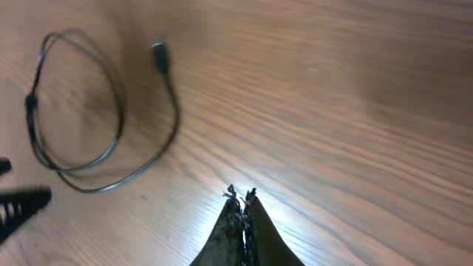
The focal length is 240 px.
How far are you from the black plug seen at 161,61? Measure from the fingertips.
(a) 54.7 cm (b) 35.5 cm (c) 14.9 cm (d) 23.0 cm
d
